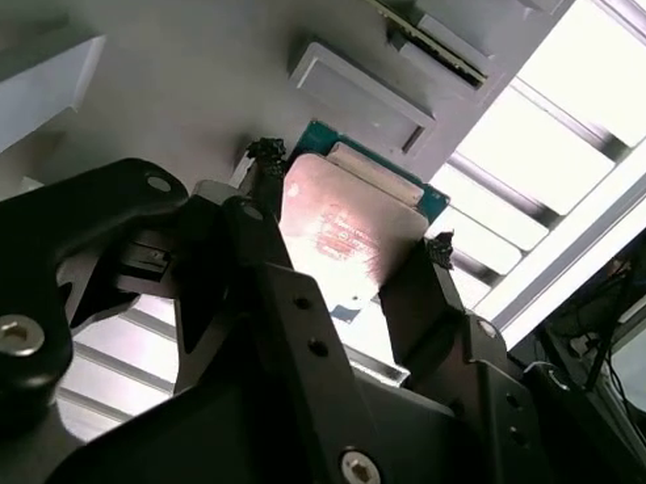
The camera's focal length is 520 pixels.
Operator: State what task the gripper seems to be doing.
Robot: Handling a computer processor
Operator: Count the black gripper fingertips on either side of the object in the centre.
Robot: Two
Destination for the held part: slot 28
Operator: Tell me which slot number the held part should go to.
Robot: The held part should go to slot 28.
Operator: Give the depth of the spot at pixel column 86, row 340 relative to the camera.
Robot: Roughly 28.3 cm
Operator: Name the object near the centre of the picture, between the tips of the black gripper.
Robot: A CPU
